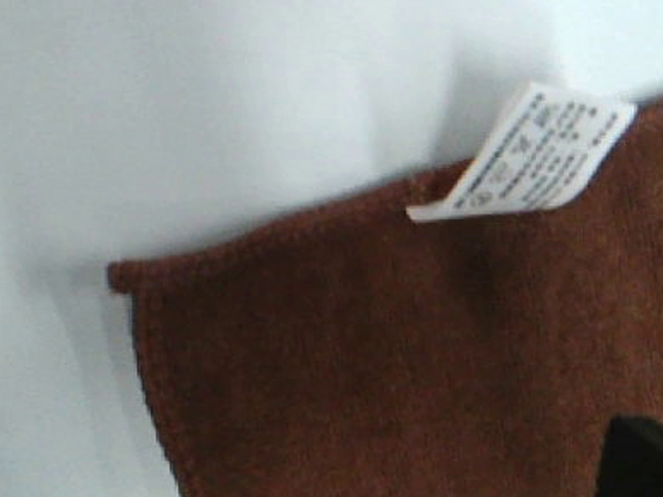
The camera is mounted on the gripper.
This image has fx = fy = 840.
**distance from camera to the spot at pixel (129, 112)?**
about 13.6 cm

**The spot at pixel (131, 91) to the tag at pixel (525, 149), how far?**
about 6.4 cm

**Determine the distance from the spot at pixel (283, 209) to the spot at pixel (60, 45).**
about 4.5 cm

